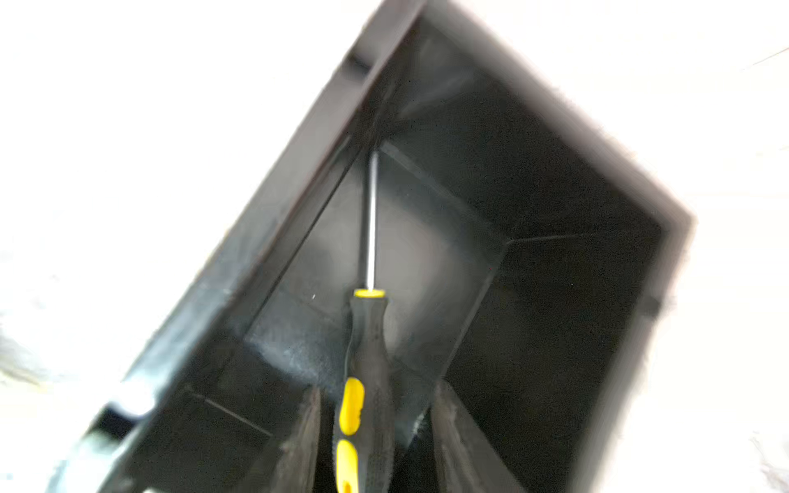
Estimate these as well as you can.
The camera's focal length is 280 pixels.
After going 6cm forward, am I still short of the thin shaft?
yes

Find the gripper displacement, left-right and up-down in the camera view, that aligns it with the thin shaft. (Unit: cm)
left 0.6cm / up 6.2cm

